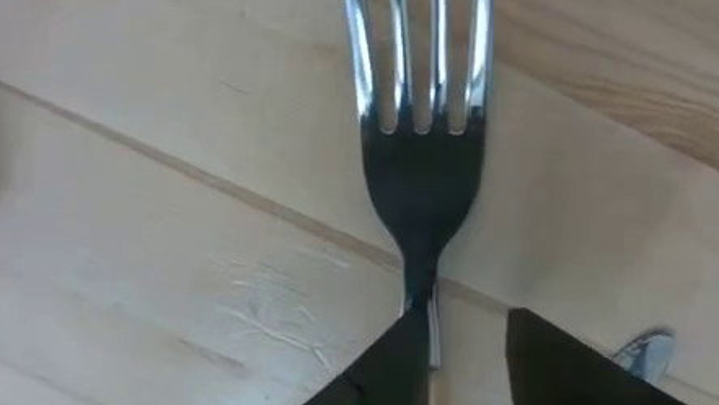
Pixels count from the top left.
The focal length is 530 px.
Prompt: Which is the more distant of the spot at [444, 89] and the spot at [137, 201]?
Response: The spot at [137, 201].

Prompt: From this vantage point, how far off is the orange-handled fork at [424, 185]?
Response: Approx. 10.0 cm.

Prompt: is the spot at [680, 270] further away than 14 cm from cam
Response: No.

